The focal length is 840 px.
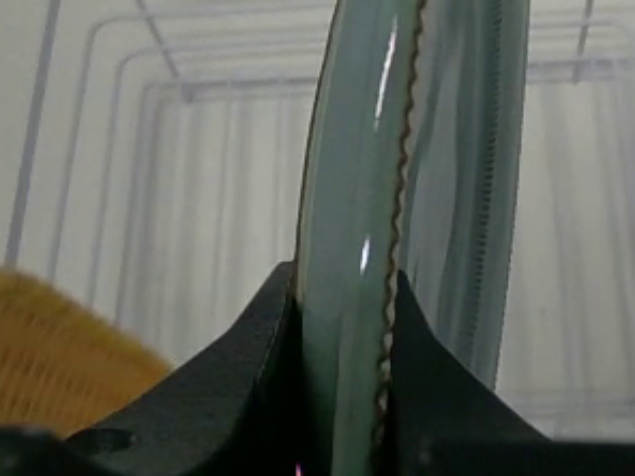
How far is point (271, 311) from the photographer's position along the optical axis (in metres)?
0.117

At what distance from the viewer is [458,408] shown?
0.083 m

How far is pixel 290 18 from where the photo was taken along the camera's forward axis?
52.3 centimetres

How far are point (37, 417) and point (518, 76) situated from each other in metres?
0.211

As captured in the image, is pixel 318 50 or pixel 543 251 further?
pixel 318 50

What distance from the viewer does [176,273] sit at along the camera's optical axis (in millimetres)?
482

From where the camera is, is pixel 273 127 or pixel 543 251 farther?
pixel 273 127

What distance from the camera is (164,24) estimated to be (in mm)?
539

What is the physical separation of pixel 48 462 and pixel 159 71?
51.2 cm

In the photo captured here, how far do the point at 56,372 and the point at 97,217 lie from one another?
0.184 m

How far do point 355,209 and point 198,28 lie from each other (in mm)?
460

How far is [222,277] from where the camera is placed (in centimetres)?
47.6

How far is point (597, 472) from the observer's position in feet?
0.108

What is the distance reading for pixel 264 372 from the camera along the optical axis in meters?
0.095

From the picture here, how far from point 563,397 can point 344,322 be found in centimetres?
35.3

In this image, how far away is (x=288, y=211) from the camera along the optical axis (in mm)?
481

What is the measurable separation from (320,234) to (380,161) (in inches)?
0.55

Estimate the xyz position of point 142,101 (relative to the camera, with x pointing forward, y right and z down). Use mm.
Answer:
(522, -107, -84)

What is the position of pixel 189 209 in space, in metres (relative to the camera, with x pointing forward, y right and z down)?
(0.493, -0.073, -0.017)

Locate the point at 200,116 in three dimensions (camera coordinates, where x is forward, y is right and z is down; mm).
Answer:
(512, -70, -74)
